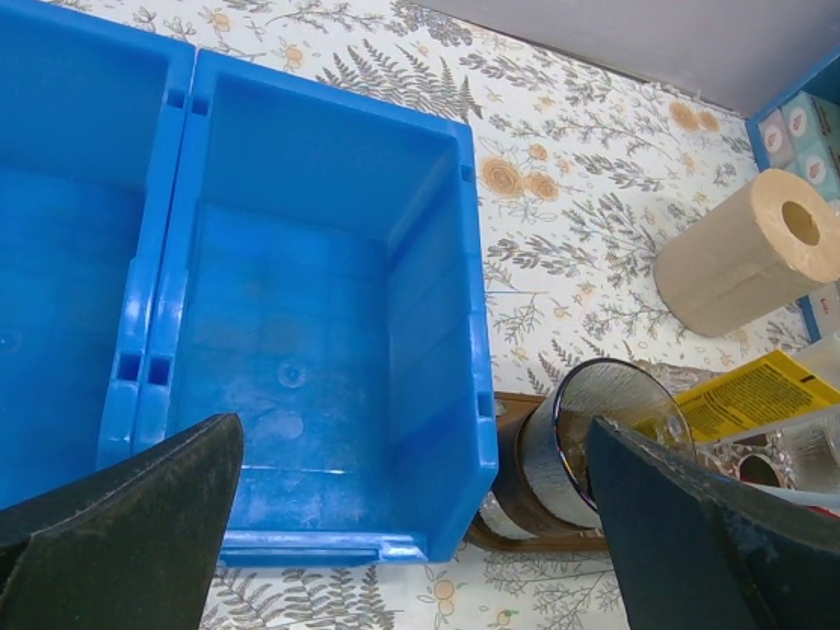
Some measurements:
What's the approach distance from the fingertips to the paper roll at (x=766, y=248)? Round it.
26 cm
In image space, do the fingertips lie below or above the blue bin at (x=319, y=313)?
below
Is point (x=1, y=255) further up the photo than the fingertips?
yes
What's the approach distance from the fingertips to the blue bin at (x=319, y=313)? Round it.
19 cm
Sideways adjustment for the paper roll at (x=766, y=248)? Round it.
26 cm to the right
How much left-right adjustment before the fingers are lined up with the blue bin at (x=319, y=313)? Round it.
6 cm to the left
